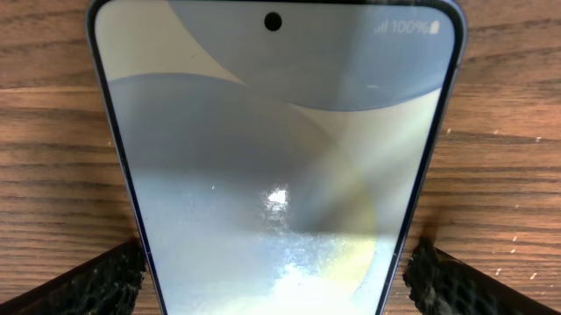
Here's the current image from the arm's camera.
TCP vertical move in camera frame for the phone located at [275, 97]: Up
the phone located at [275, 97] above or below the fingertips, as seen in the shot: Above
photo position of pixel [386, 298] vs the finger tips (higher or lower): Lower
